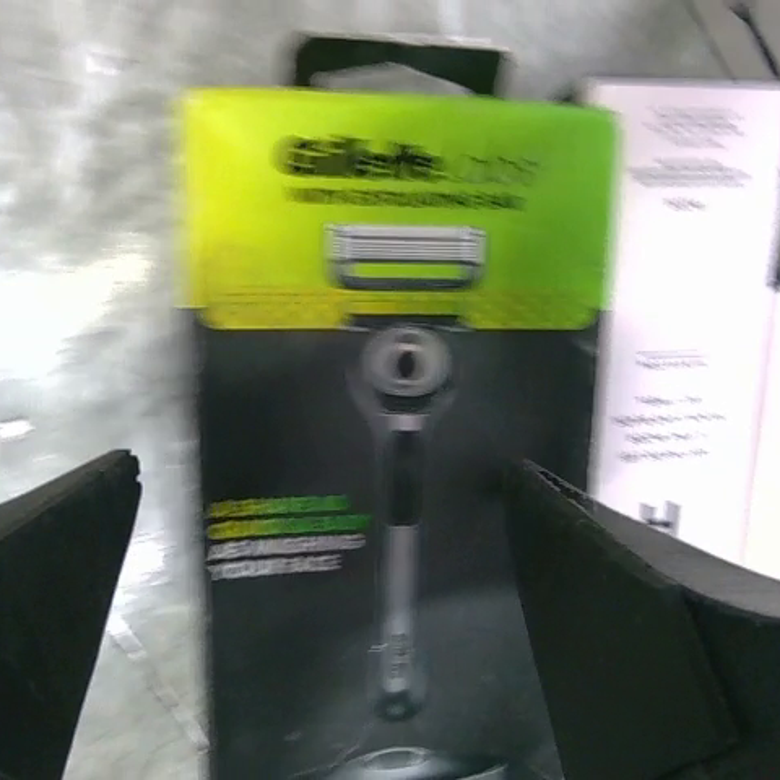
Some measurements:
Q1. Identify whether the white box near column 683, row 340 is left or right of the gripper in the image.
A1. Looks like right.

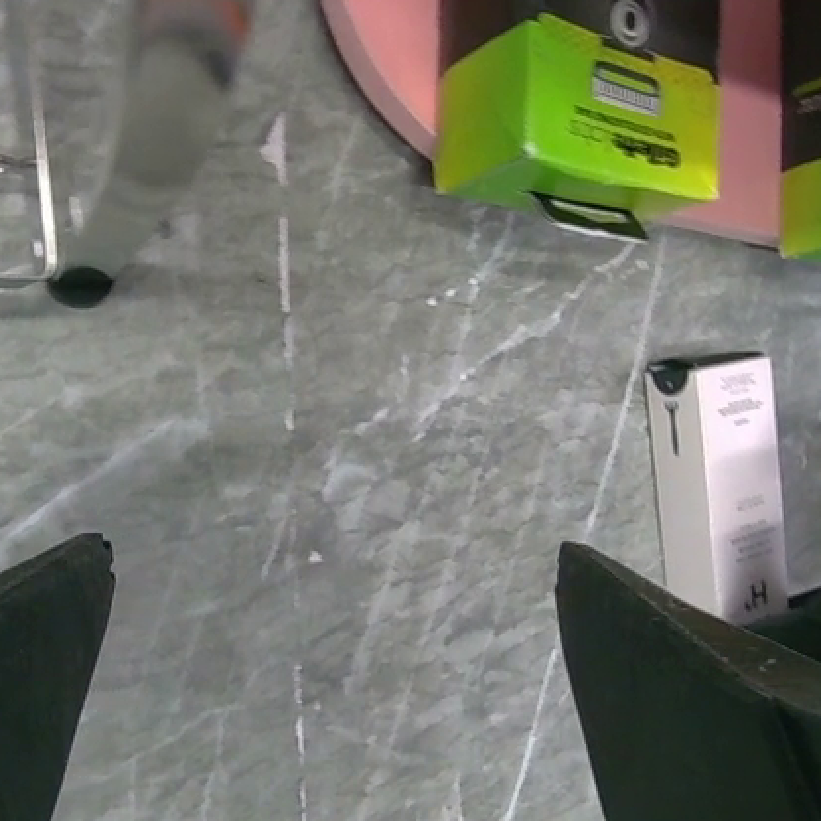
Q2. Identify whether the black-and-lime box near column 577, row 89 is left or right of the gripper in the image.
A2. Looks like right.

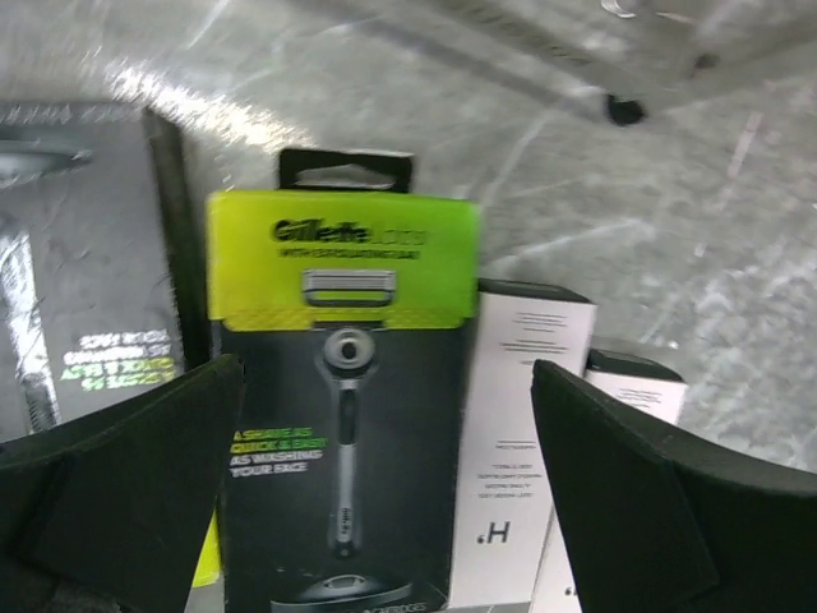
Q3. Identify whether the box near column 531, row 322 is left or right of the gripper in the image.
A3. Looks like right.

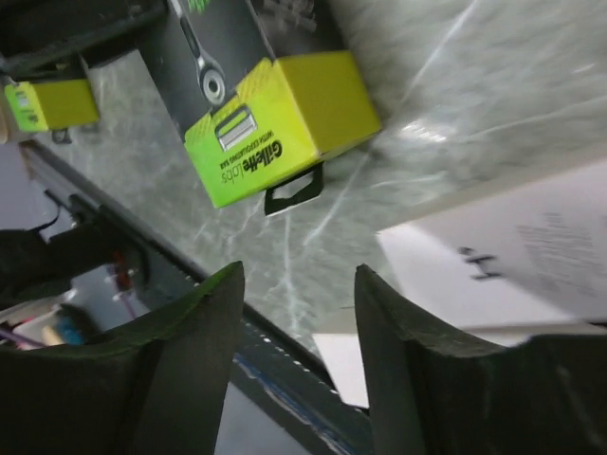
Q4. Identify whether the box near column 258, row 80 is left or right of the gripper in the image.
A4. Looks like left.

